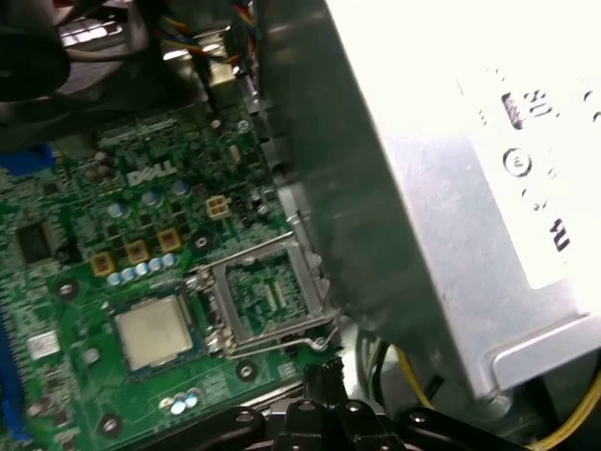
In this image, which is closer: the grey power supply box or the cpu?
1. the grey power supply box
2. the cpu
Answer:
1. the grey power supply box
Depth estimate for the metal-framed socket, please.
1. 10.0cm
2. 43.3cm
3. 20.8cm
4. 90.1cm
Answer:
3. 20.8cm
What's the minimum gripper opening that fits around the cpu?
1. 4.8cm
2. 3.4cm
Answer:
2. 3.4cm
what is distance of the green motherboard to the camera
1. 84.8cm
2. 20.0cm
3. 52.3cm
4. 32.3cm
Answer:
2. 20.0cm
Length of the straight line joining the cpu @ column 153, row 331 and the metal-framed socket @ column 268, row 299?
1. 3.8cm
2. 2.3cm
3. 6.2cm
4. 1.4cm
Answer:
3. 6.2cm
